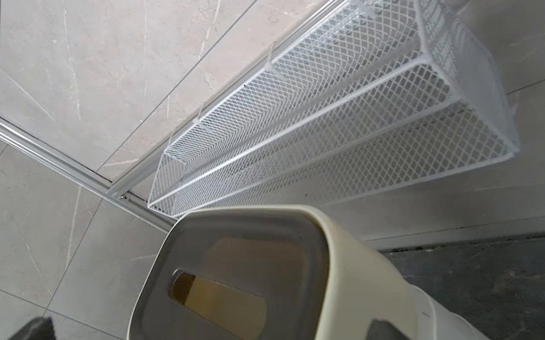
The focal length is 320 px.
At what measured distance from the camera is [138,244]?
0.81m

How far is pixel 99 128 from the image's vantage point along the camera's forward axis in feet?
1.90

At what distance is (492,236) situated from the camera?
1.807 feet

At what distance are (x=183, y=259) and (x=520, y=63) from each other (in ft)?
1.18

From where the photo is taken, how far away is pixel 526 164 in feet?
1.50

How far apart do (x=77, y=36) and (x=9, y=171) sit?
1.445 feet

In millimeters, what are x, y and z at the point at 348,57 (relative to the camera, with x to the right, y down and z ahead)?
(70, -103, 326)

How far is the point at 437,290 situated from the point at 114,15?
23.52 inches

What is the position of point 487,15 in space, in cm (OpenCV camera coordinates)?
(18.5, -12.9, 31.7)

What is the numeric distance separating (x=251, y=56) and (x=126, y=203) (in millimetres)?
586

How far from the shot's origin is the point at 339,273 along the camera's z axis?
0.16 meters

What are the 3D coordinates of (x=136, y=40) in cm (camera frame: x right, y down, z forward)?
(-18.0, -16.0, 38.9)

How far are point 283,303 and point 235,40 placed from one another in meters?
0.30

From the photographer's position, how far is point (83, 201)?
2.409 feet

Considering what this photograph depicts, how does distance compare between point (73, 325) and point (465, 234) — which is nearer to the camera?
point (465, 234)

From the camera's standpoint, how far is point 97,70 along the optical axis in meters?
0.45

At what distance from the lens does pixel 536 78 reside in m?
0.36

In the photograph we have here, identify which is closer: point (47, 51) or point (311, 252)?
point (311, 252)

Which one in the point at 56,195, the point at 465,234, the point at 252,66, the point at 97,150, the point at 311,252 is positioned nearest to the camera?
the point at 311,252

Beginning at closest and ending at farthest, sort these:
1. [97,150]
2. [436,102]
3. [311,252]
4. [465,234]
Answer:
1. [311,252]
2. [436,102]
3. [465,234]
4. [97,150]

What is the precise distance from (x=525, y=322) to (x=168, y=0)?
22.42 inches

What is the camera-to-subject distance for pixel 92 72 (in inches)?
17.78
